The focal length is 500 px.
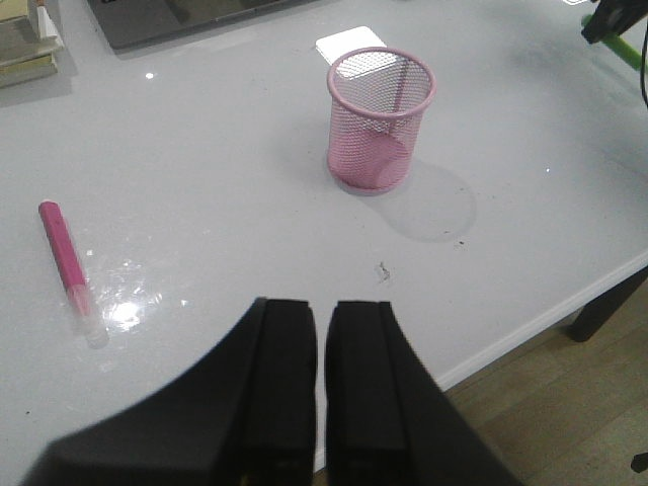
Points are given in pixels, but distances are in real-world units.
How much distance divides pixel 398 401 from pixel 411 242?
0.356 meters

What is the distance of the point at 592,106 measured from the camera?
1.782ft

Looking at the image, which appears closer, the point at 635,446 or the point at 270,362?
the point at 270,362

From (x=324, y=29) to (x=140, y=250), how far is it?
14.18 inches

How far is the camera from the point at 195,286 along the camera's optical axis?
0.401m

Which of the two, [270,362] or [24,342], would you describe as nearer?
[270,362]

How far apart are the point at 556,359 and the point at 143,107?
103.5 centimetres

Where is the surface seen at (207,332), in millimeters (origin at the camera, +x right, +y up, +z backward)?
(-89, -85, -378)

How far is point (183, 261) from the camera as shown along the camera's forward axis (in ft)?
1.359

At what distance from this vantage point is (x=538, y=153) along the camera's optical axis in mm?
500

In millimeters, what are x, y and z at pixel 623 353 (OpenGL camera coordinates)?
(683, -305, -1146)

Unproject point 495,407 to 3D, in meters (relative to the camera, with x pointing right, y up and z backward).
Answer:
(0.365, -0.399, -1.068)

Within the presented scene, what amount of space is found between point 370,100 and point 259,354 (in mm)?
394

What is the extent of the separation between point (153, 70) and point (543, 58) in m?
0.451

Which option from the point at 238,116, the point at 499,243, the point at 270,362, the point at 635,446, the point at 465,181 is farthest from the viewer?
the point at 635,446

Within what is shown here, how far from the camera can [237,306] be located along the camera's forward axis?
0.391 m

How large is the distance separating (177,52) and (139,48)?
4.5 cm

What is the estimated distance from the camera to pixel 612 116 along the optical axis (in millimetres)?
534

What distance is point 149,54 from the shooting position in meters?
0.575

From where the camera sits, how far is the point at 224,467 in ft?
0.212

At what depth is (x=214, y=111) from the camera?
522mm

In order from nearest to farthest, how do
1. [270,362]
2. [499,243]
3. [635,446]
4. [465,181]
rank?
[270,362] < [499,243] < [465,181] < [635,446]

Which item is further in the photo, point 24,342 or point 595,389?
point 595,389
